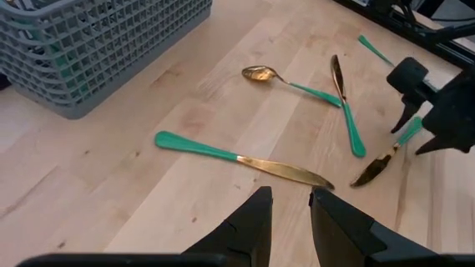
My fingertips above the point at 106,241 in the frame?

Yes.

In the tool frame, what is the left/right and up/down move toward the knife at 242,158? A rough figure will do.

The gripper should go 4 cm to the left and 6 cm down.

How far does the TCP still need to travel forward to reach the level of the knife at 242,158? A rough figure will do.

21 cm ahead.

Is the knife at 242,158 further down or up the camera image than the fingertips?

In the camera image, the knife at 242,158 appears further up.

